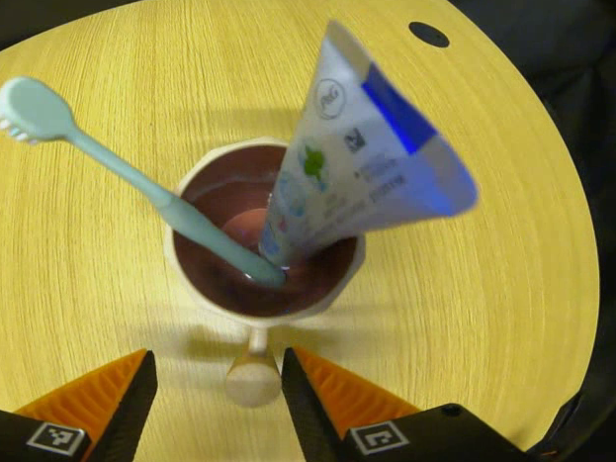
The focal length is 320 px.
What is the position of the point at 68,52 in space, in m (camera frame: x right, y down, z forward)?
(-0.276, -0.262, 0.249)

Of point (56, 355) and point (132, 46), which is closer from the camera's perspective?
point (56, 355)

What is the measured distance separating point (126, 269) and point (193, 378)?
0.378 ft

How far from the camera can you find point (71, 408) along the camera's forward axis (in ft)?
0.226

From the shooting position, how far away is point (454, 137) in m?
0.309

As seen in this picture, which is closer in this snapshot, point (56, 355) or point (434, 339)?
point (56, 355)

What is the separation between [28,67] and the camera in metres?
0.234

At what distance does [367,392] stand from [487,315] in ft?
0.777

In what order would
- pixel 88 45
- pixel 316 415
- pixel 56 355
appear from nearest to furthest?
pixel 316 415 < pixel 56 355 < pixel 88 45

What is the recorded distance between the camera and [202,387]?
21.3cm

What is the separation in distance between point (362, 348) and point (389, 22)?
44.2 cm

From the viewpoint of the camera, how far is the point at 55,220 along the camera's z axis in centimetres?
21.5

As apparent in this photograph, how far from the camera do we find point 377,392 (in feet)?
0.347

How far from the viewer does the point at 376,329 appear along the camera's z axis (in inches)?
9.90

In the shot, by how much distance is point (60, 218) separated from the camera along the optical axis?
217 millimetres

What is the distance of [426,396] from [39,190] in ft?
1.399

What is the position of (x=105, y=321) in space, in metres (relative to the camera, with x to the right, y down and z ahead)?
(-0.159, 0.086, 0.208)

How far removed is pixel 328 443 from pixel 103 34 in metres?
0.476

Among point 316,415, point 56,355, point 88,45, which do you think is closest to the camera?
point 316,415

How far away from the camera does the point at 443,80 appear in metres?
0.326

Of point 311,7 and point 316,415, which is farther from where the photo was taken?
point 311,7

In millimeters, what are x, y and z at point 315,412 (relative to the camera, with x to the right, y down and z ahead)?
(7, 70, 94)

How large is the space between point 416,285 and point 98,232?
280mm
